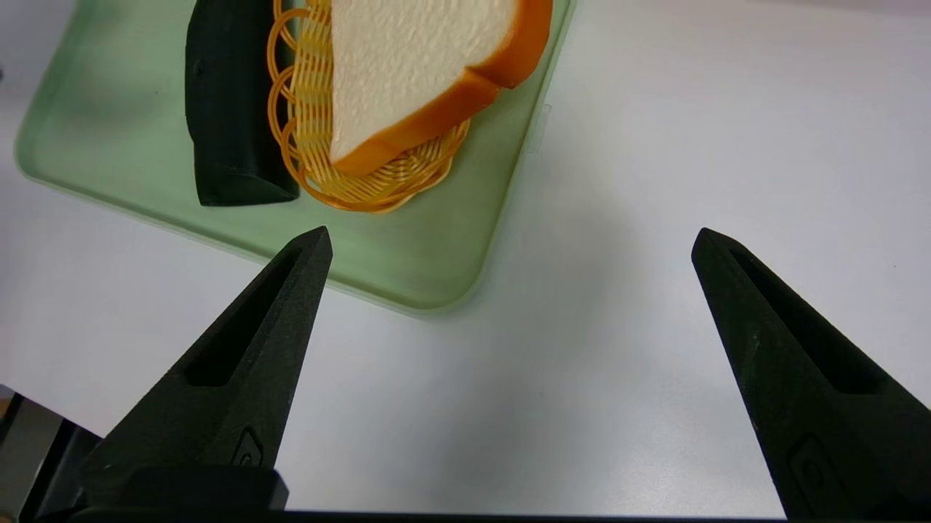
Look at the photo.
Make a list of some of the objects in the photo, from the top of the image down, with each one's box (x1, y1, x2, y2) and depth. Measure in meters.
1. bread slice: [330, 0, 553, 176]; 0.222 m
2. green plastic tray: [16, 0, 575, 312]; 0.354 m
3. black object: [185, 0, 298, 206]; 0.271 m
4. yellow wicker basket: [266, 0, 470, 214]; 0.263 m
5. black object: [49, 228, 931, 523]; 0.064 m

